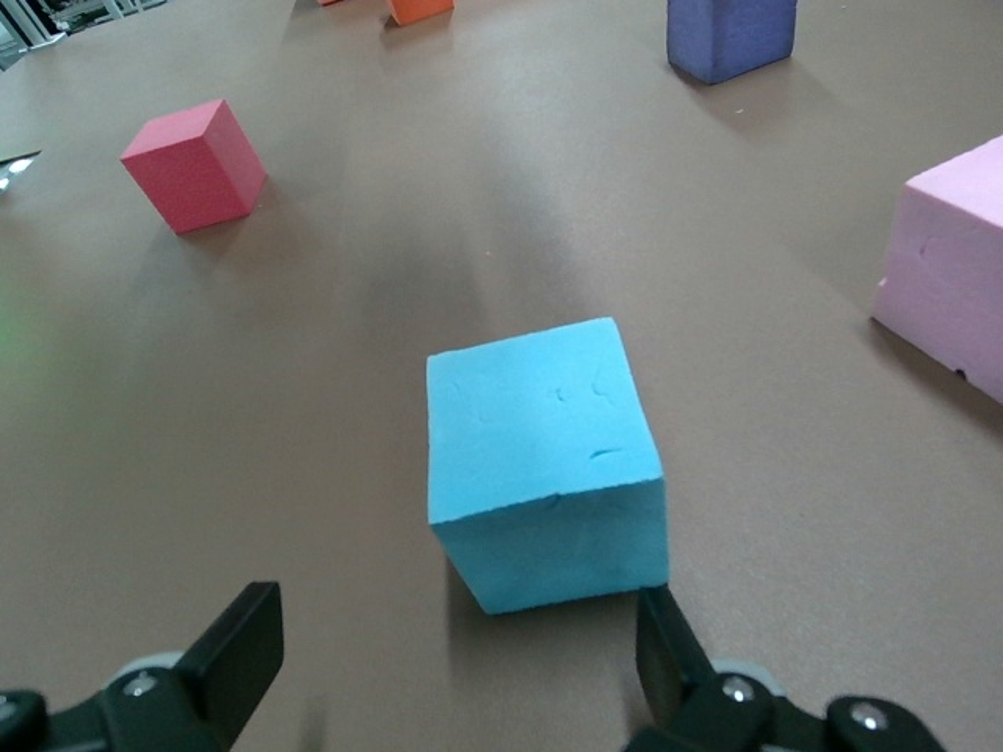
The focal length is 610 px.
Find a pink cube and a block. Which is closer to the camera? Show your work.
Pink cube: pixel (937, 301), depth ≈ 20.7 cm
Block: pixel (544, 466), depth ≈ 15.6 cm
Compare the depths: 15.6 < 20.7
Closer: block
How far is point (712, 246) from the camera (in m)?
0.291
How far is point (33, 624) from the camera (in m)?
0.232
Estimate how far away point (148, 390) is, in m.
0.318
